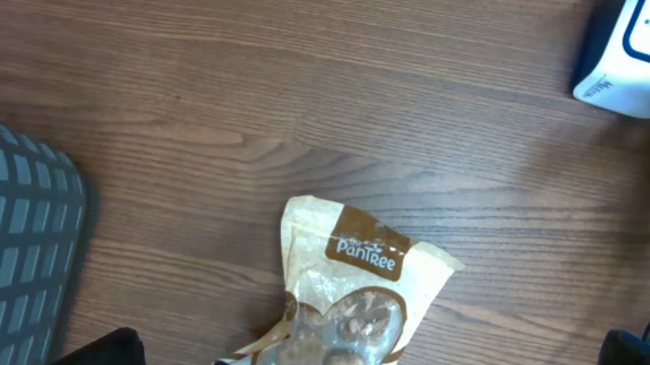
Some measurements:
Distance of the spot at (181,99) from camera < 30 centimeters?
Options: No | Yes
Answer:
No
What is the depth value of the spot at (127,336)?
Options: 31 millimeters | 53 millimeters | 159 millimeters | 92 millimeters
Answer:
92 millimeters
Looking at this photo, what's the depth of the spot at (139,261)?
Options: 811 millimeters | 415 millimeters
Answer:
415 millimeters
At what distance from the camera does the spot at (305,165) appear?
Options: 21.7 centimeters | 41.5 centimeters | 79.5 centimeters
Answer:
41.5 centimeters
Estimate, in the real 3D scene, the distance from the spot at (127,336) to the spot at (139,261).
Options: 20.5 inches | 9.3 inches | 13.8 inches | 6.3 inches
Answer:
13.8 inches
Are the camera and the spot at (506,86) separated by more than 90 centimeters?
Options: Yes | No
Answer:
No
